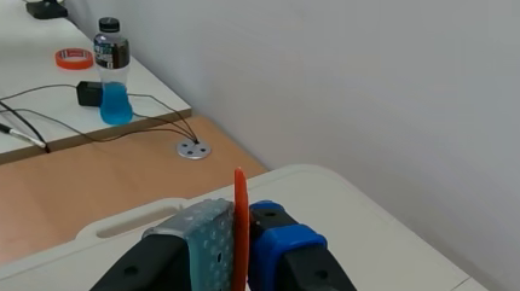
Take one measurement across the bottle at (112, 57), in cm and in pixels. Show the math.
Physical span ≈ 22.5 cm
Edges: (108, 17), (119, 123)
Span in the image = sqrt((119 - 108)^2 + (123 - 17)^2) = 107 px
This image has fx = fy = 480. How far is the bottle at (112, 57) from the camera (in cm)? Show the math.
Depth = focal length * physical span / span in the image = 480 * 22.5 / 107 = 100.9 cm
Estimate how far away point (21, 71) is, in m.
1.17
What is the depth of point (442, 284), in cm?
53.0
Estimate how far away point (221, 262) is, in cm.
11.8
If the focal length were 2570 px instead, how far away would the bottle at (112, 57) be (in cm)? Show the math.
Depth = focal length * physical span / span in the image = 2570 * 22.5 / 107 = 540.4 cm
